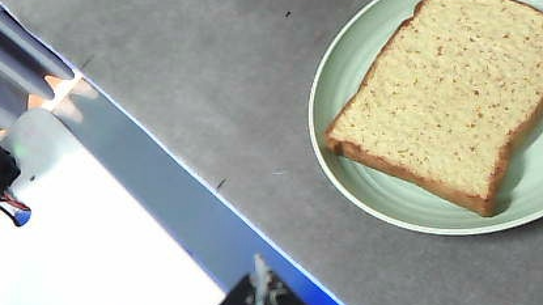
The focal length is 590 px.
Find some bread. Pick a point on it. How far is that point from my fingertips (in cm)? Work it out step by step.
Where the fingertips would meet: at (261, 288), depth ≈ 13.4 cm
Bread: at (458, 84), depth ≈ 37.6 cm
Forward = object depth − fingertip depth = 37.6 − 13.4 = 24.2 cm
Right of the fingertips ≈ 12.5 cm
Down from the fingertips ≈ -8.3 cm
Distance = √(forward² + right² + down²) = √(24.2² + 12.5² + (-8.3)²) = 28.5 cm
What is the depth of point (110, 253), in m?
0.46
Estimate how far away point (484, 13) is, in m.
0.39
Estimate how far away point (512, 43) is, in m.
0.38
